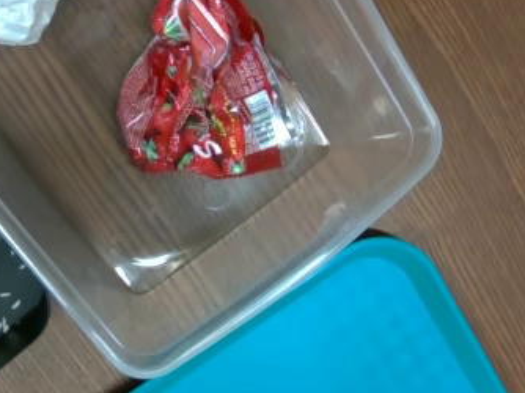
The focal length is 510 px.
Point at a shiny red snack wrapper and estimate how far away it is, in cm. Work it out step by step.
Pixel: (201, 112)
Edges: (124, 84), (267, 52)
Span in the image = √((267 - 124)² + (84 - 52)²) = 147 px
Real span ≈ 8.5 cm
Depth = focal length · real span / span in the image = 510 · 8.5 / 147 = 29.5 cm
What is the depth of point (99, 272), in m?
0.309
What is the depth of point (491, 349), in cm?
37.1
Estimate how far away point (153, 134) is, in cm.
29.0
